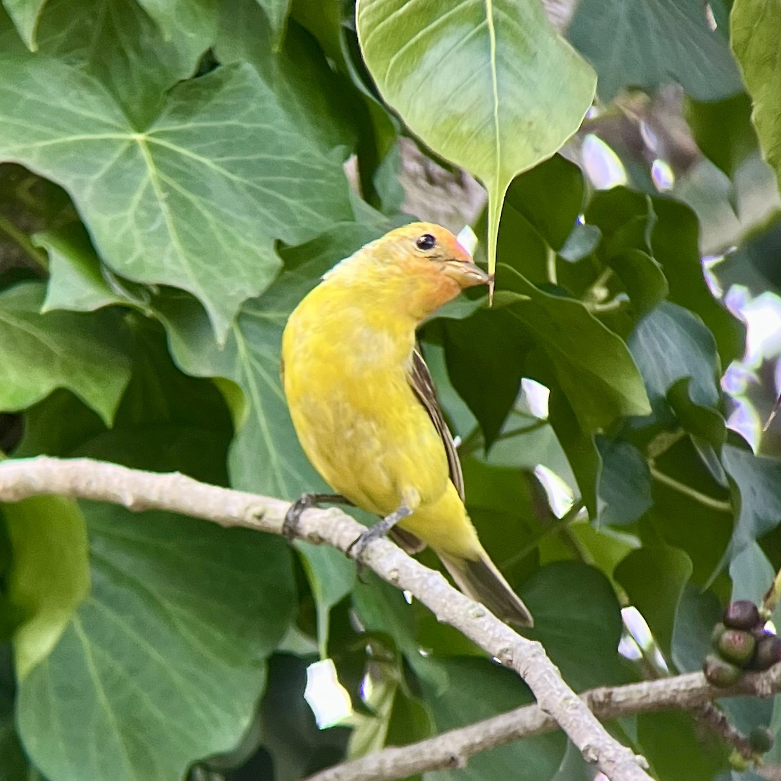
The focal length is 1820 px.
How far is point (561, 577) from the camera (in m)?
0.64
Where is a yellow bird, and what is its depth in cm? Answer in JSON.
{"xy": [388, 401], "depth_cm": 65.5}
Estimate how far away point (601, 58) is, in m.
0.61
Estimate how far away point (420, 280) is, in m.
0.65
